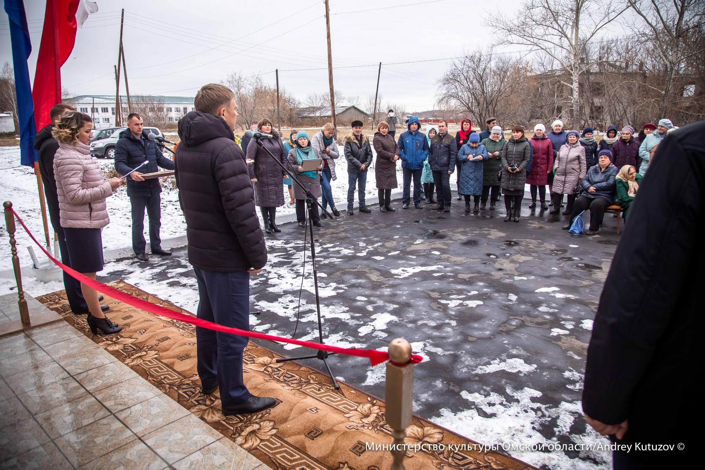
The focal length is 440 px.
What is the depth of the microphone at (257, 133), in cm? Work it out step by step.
Edges: (243, 136), (272, 135)
Physical span parallel to the image plane ≈ 23.0 cm
Span in the image = √((272 - 243)² + (136 - 135)²) = 29 px
Distance from the camera = focal length × physical span / span in the image = 440 × 23.0 / 29 = 349.0 cm
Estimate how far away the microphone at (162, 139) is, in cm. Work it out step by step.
Edges: (148, 133), (175, 145)
Physical span parallel to the image plane ≈ 33.7 cm
Span in the image = √((175 - 148)² + (145 - 133)²) = 30 px
Distance from the camera = focal length × physical span / span in the image = 440 × 33.7 / 30 = 494.3 cm
